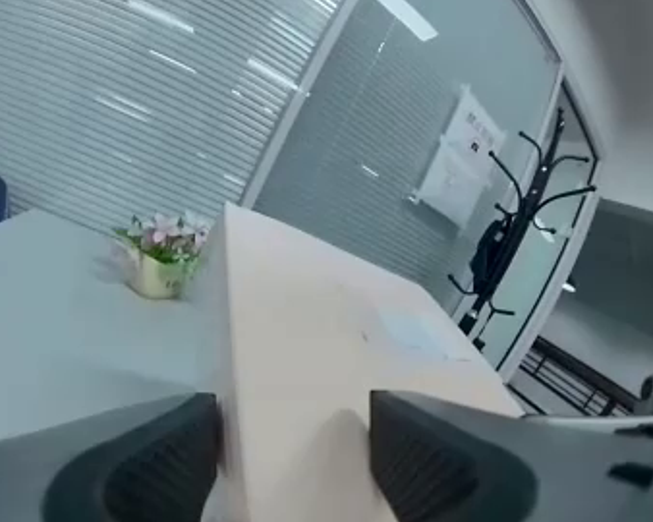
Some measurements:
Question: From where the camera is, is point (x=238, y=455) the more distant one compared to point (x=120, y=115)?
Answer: no

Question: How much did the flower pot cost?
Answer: The photo can't show what the flower pot cost, so I can't tell.

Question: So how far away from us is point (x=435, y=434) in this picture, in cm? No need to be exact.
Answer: 7 centimetres

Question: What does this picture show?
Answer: It shows a tilted view of an office-like room from a gripper's camera, with a pale box-like object in front, a small pot of flowers, glass panels with blinds and a black coat stand.

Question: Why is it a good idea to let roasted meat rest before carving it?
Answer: Resting helps the meat hold on to its juices when it is cut.

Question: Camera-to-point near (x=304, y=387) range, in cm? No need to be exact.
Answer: 11 centimetres

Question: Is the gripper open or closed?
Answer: The gripper is open, with a gap between its two dark fingers.

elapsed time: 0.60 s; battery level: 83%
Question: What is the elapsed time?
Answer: The elapsed time is 0.60 s.

